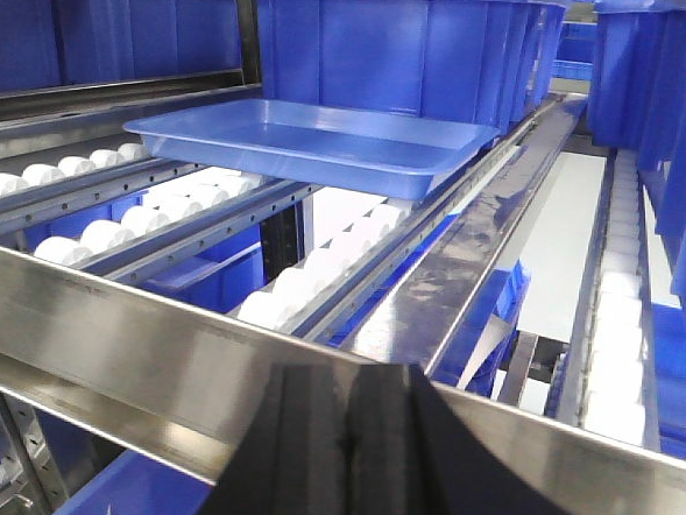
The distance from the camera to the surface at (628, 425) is 9.9 inches.
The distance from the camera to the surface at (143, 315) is 10.7 inches.
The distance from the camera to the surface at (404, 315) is 10.6 inches.
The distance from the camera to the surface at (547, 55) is 32.3 inches.
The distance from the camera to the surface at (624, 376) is 11.0 inches.
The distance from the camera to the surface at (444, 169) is 18.2 inches.
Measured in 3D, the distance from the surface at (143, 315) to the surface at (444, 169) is 10.9 inches.
